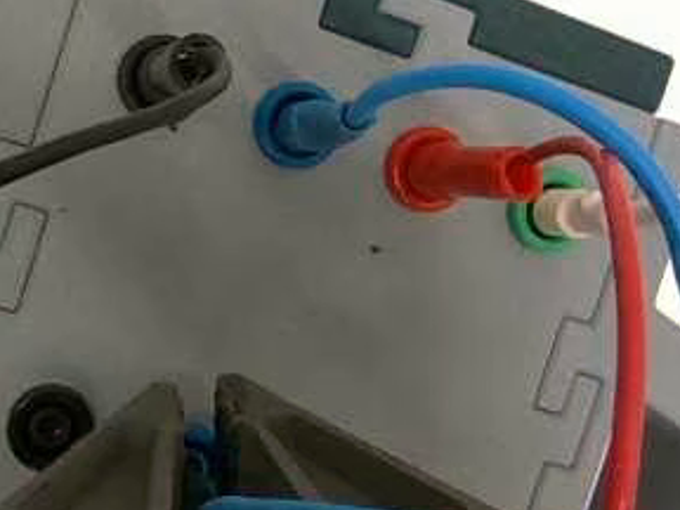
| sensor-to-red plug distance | 6.4 inches |
